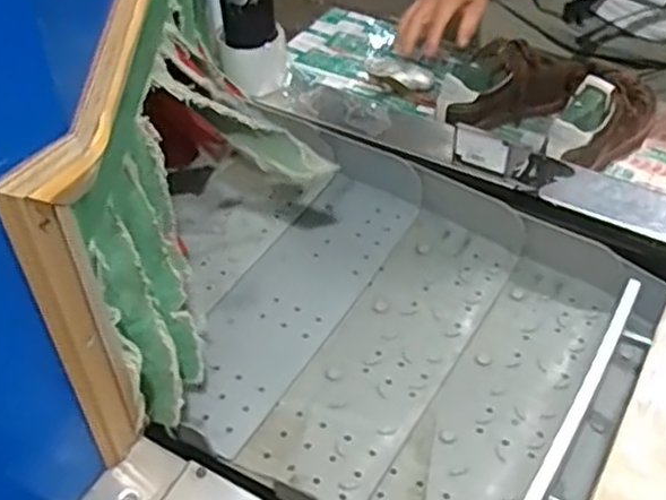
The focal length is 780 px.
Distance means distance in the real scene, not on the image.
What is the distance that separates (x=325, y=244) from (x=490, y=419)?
26.2 cm

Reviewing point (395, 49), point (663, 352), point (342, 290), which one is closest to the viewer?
point (663, 352)

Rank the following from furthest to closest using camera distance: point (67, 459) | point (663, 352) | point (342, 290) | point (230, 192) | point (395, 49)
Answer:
point (395, 49), point (230, 192), point (342, 290), point (663, 352), point (67, 459)

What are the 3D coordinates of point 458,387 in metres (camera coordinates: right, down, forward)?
(0.121, 0.130, 0.733)

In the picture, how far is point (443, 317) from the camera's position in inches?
30.98

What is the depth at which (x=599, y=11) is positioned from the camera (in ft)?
3.717

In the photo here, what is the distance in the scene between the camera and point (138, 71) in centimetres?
62.5

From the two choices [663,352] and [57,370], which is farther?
[663,352]

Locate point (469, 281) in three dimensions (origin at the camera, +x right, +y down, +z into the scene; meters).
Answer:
(0.148, 0.033, 0.821)

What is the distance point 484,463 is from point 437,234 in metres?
0.279

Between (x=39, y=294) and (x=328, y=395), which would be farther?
(x=328, y=395)

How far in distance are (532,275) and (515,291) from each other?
38 mm

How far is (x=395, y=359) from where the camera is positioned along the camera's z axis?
2.455 ft

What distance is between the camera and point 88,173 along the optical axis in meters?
0.483

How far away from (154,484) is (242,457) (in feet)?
0.268

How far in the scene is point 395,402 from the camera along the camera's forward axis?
0.716 metres

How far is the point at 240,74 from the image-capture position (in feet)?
3.162

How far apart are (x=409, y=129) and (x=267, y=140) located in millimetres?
245

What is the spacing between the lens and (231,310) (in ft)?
2.565

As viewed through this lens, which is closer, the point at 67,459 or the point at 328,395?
the point at 67,459

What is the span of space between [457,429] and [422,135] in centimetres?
37.1

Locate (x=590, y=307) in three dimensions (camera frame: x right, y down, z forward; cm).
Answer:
(27.3, 6.0, 80.1)

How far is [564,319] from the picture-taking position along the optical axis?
2.599ft
